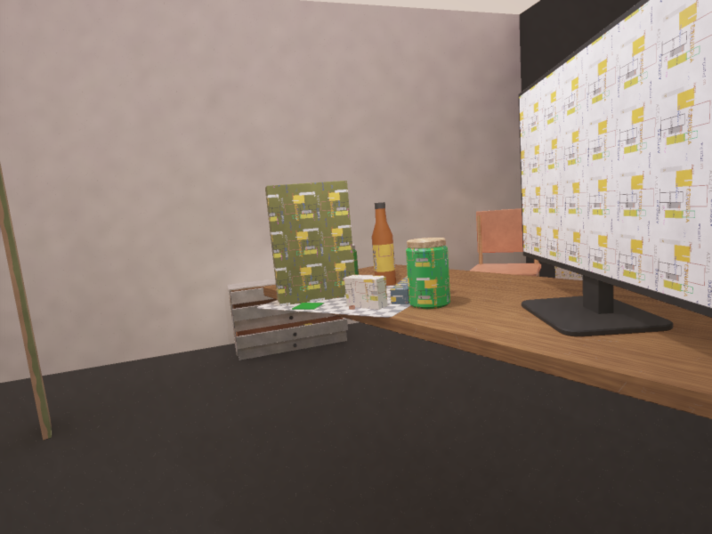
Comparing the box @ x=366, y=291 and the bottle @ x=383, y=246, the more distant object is the bottle.
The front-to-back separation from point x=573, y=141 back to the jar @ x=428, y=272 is 0.129 metres.
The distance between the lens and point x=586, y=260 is 0.732 metres.
